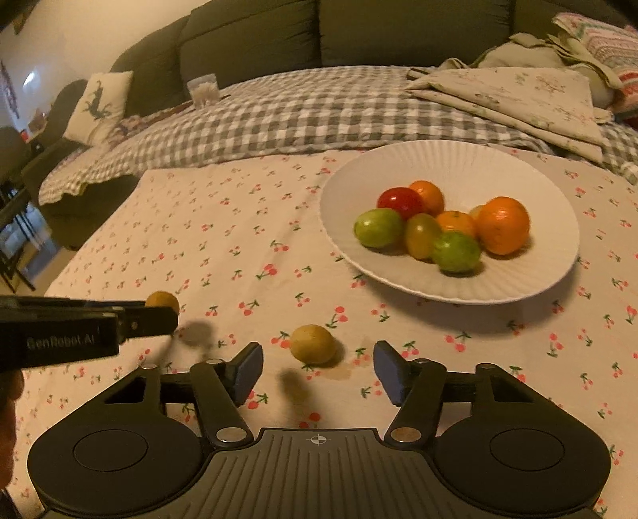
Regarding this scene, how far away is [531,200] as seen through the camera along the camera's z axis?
0.21 meters

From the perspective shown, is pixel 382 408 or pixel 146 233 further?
pixel 146 233

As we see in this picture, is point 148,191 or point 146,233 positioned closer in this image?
point 146,233

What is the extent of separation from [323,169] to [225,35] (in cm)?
90.4

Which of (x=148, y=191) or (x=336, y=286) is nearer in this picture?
(x=336, y=286)

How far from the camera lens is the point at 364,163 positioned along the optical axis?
0.27m

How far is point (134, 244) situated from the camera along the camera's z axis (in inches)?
13.37

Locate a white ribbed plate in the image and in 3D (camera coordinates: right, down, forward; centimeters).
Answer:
(471, 168), at (14.9, -10.7, 25.4)

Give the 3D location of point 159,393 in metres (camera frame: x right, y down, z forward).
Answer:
(-0.044, 0.032, 0.069)

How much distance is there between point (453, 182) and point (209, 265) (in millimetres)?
248

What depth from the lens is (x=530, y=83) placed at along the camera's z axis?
0.33 metres

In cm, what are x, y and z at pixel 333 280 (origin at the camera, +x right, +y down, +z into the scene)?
(1.0, 0.3, 22.7)

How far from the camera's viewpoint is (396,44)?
61.5 cm

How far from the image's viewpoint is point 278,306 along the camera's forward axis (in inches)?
8.72

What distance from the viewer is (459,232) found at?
6.77 inches

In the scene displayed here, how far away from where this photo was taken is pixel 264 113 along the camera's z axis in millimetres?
418

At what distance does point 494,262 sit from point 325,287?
0.418ft

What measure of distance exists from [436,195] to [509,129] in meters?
0.21
